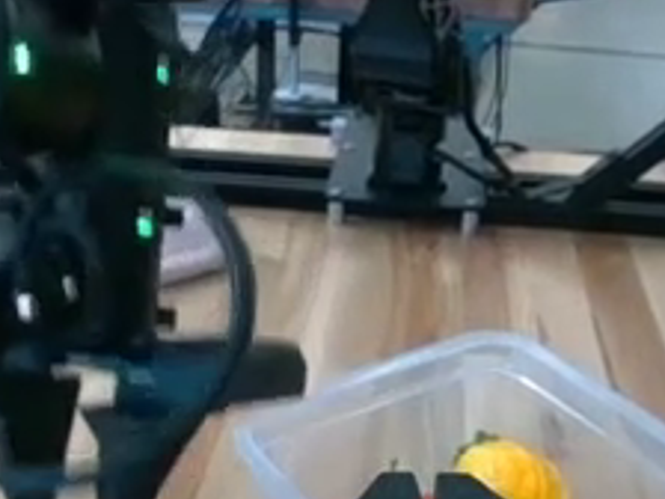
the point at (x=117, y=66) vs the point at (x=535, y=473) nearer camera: The point at (x=117, y=66).
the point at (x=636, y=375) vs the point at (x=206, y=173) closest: The point at (x=636, y=375).
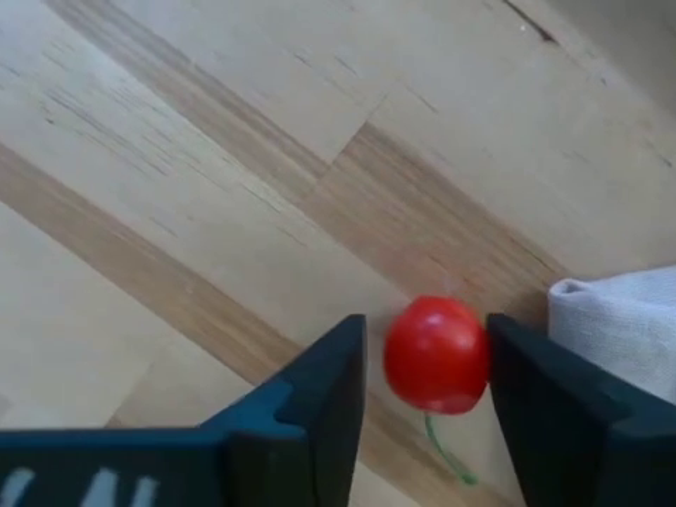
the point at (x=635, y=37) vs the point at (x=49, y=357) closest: The point at (x=635, y=37).
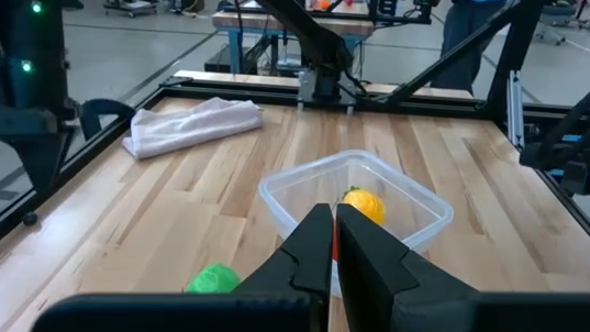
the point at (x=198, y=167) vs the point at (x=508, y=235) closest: The point at (x=508, y=235).
